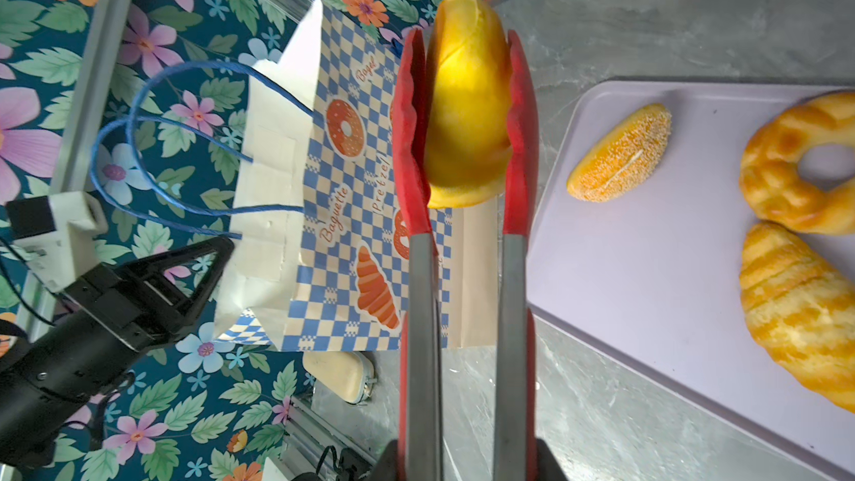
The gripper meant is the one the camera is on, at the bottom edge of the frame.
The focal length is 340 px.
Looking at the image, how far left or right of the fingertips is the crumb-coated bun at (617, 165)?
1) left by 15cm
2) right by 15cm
2) right by 15cm

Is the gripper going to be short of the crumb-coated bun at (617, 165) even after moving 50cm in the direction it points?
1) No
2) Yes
1) No

